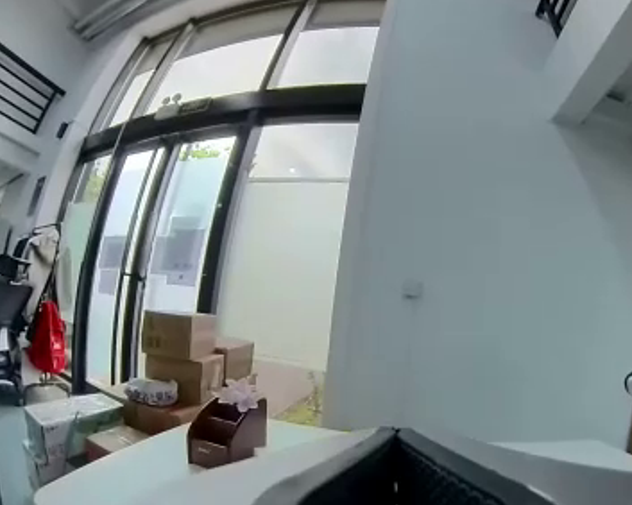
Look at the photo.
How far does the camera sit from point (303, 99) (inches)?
I'd say 78.2 inches.
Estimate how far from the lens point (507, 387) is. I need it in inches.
Point (507, 387) sits about 36.8 inches away.
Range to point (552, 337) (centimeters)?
Maybe 92.5 centimeters.
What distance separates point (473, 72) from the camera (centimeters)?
It's about 143.5 centimeters away.
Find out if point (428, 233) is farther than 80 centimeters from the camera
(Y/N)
Y.
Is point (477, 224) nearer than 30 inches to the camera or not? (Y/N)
N.
